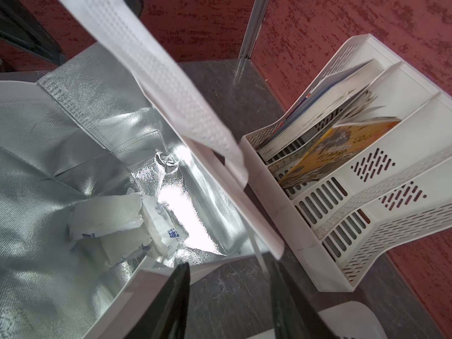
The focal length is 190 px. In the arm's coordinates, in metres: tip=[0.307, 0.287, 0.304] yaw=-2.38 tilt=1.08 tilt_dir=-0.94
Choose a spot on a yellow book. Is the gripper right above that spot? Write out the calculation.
Yellow book: at (350, 137)
Where the gripper would land: (187, 296)
Error right in the image: about 0.230 m
Error up in the image: about 0.209 m
Image right, in the arm's axes = (cos(yaw), sin(yaw)) = (cos(-2.38), sin(-2.38)) = (-0.724, -0.690)
Image up, in the arm's axes = (-sin(yaw), cos(yaw)) = (0.690, -0.724)
Move = error right * image right + error up * image up = 0.230 * (-0.724, -0.690) + 0.209 * (0.690, -0.724) = (-0.022, -0.310) m
Goal = tip + move = (0.307, 0.287) + (-0.022, -0.310) = (0.285, -0.023) m
Distance to move = sqrt((-0.022)^2 + (-0.310)^2) = 0.311 m
Lined up (within 0.02 m)? 0.311 >= 0.02, so no
